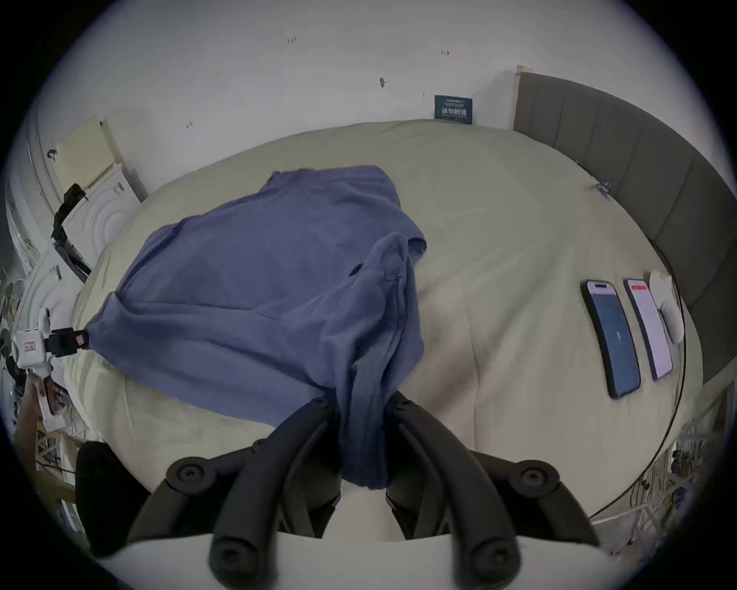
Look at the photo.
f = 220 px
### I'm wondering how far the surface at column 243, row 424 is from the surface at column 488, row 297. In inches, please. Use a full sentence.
Taking depth into account, the surface at column 488, row 297 and the surface at column 243, row 424 are 10.1 inches apart.

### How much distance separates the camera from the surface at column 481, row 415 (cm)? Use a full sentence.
The surface at column 481, row 415 lies at roughly 13.7 centimeters from the camera.

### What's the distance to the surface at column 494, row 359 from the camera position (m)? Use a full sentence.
The z-distance from the camera to the surface at column 494, row 359 is 0.159 meters.

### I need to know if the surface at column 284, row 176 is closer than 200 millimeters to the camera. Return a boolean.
false

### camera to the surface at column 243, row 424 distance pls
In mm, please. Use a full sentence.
The surface at column 243, row 424 appears at a camera distance of 150 millimeters.

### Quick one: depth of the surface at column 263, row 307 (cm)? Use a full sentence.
Looking through the camera, the surface at column 263, row 307 is about 20.1 centimeters away.

